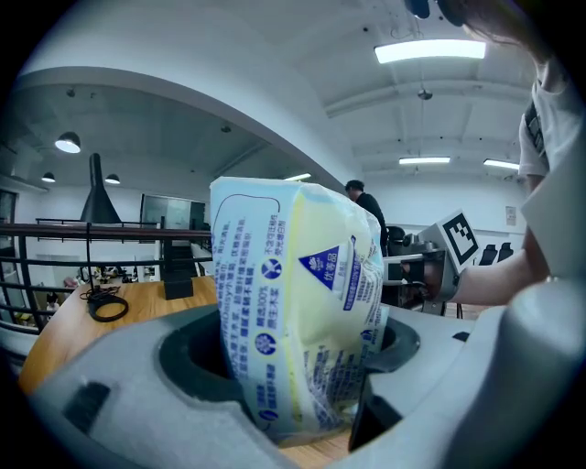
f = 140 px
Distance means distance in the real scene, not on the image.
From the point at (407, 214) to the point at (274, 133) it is 4.40 m.
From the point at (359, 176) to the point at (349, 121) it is 1.74 m.
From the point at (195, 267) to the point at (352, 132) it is 7.06 m.
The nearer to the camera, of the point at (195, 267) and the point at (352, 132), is the point at (352, 132).
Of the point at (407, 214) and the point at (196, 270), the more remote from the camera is the point at (196, 270).
